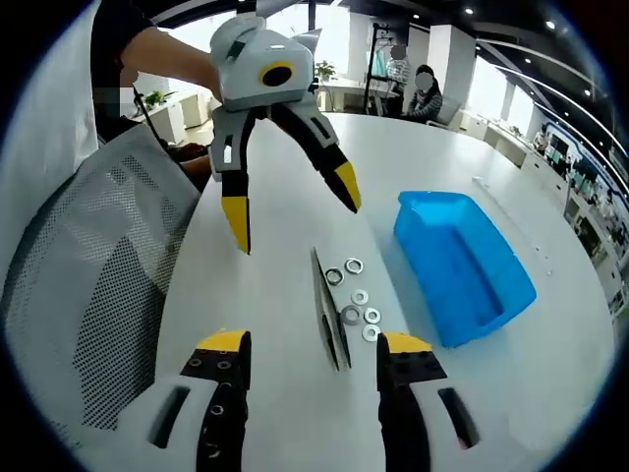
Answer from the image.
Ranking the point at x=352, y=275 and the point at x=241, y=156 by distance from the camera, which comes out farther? point at x=352, y=275
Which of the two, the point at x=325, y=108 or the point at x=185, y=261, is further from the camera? point at x=325, y=108
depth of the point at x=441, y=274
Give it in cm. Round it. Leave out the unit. 15
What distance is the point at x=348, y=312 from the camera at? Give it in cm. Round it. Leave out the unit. 17
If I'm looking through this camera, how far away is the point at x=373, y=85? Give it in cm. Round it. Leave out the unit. 160
